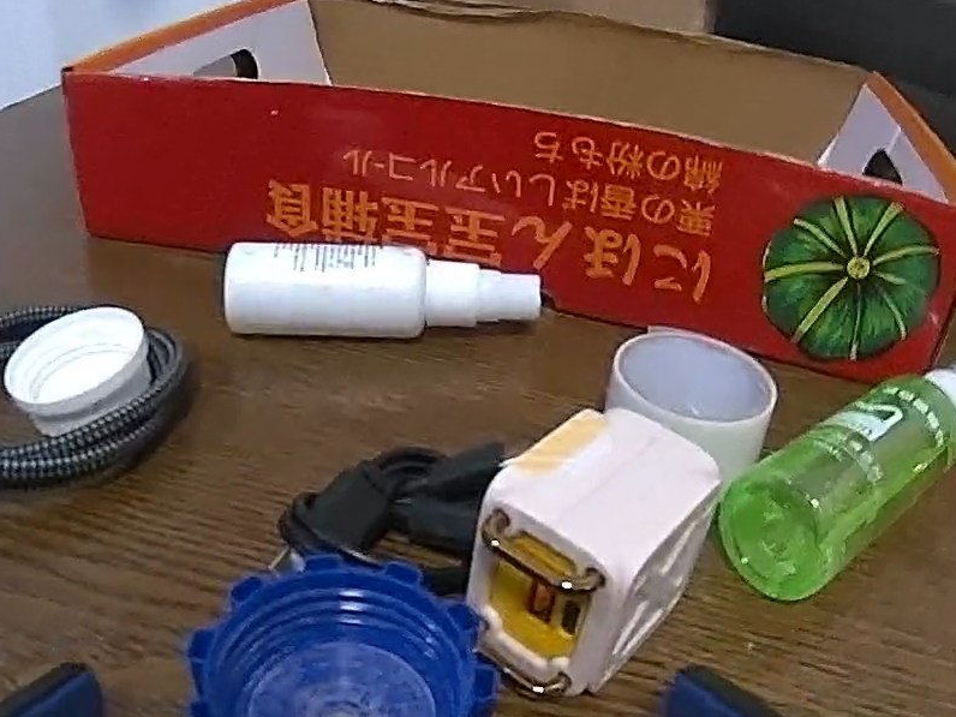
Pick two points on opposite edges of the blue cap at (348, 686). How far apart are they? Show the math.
True span ≈ 5.2 cm
Edge pixels: (190, 675), (497, 698)
Span in pixels = √((497 - 190)² + (698 - 675)²) = 308 px
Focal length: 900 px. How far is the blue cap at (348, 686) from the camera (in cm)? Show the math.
Depth = focal length · true span / span in pixels = 900 · 5.2 / 308 = 15.2 cm
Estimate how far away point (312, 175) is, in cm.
29.3
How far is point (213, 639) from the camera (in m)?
0.152
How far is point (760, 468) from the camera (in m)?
0.188
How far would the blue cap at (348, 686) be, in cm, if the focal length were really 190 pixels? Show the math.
Depth = focal length · true span / span in pixels = 190 · 5.2 / 308 = 3.2 cm
